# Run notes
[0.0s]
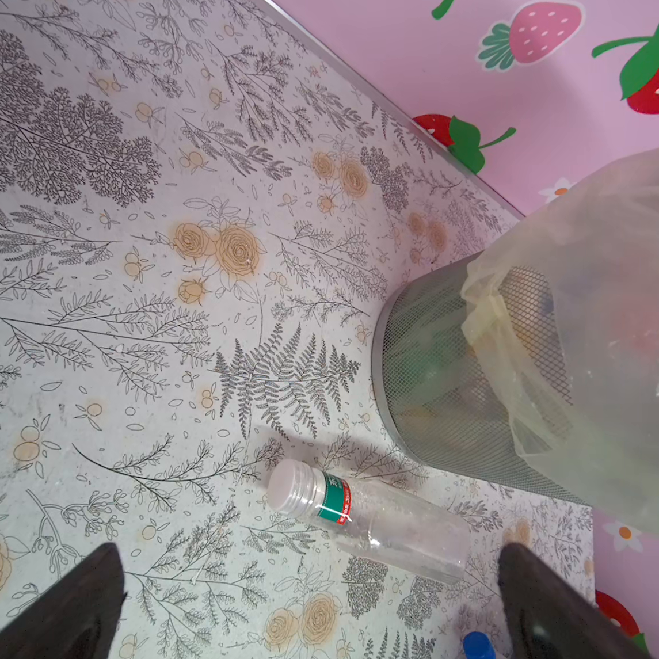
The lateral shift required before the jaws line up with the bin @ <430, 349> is 4 inches right.
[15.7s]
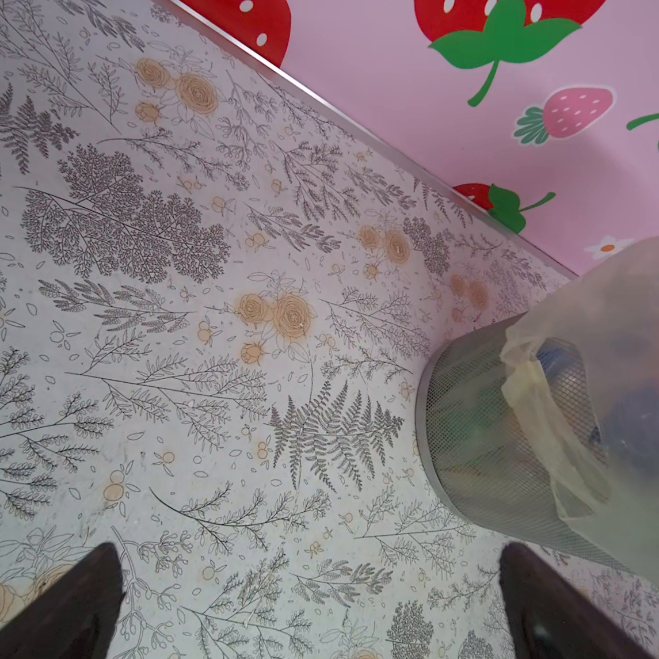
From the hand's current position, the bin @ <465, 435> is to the right.
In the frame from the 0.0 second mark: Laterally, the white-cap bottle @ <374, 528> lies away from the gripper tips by 2 inches right.
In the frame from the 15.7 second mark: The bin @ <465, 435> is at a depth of 14 inches.
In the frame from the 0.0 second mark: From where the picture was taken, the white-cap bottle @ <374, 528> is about 12 inches away.
